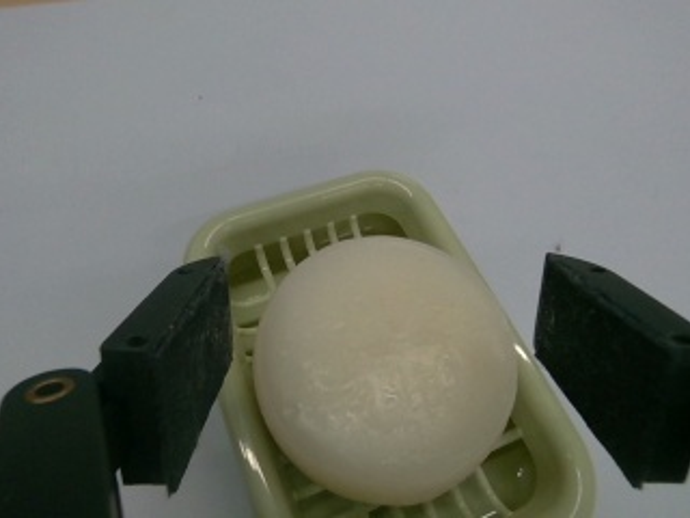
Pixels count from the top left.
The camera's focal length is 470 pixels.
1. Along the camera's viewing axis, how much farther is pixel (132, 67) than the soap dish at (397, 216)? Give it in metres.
0.060
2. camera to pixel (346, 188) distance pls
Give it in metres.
0.159
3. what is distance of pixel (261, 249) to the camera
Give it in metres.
0.157
